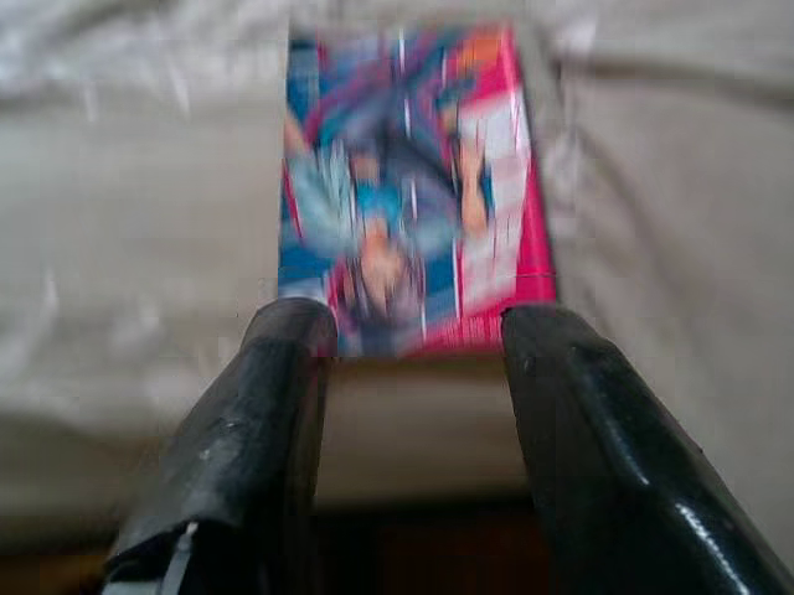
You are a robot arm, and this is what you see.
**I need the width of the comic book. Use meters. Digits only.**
0.144

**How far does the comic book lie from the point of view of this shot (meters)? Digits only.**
0.274

